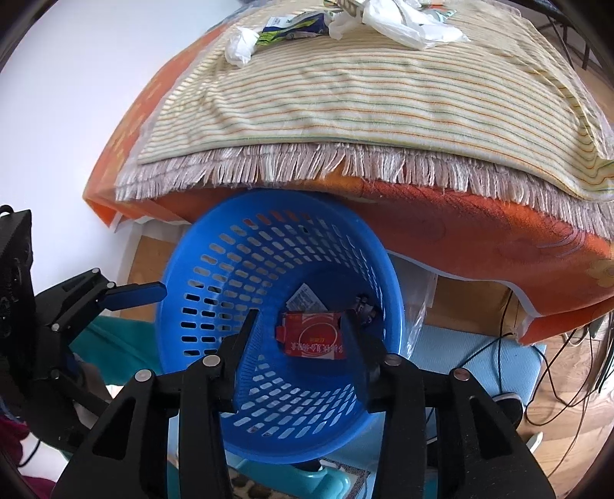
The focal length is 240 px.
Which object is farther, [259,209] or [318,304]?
[318,304]

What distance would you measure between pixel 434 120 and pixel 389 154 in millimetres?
40

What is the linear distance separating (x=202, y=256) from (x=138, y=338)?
0.900ft

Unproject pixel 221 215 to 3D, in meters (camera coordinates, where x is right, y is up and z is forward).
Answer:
(-0.085, 0.041, 0.237)

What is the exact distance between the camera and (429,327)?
1.098 feet

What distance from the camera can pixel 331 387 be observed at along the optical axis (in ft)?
1.02

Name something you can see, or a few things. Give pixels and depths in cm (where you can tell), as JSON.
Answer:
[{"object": "crumpled white tissue", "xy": [240, 46]}, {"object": "white plastic bag", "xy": [399, 25]}, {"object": "orange sheet", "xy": [441, 227], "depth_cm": 14.0}, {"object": "striped fringed blanket", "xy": [365, 91], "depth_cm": 13.0}]

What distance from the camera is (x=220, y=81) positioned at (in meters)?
0.21

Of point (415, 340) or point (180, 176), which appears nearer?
point (180, 176)

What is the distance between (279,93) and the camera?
0.530ft

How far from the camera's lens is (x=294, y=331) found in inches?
15.65

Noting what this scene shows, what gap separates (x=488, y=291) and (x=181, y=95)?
0.57 m

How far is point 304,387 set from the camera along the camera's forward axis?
12.68 inches

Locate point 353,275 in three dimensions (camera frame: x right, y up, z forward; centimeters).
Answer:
(8.5, -3.4, 38.1)

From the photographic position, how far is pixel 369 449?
0.991 feet

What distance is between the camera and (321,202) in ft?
0.58

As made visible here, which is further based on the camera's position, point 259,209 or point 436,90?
point 259,209

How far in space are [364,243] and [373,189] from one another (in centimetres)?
5.1
